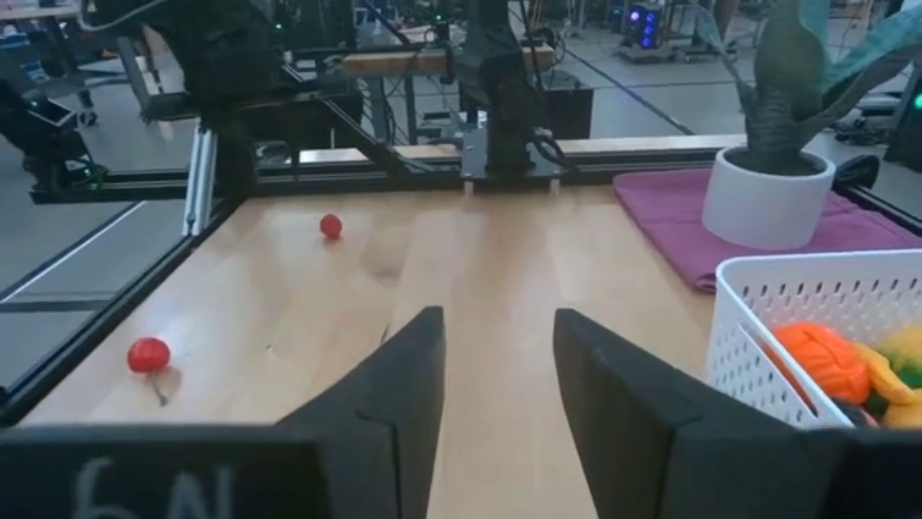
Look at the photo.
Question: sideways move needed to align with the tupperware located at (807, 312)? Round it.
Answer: right 21 centimeters

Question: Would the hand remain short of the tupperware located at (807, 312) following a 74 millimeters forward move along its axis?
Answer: yes

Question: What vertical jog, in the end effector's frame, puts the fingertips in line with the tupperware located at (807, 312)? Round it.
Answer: down 8 centimeters

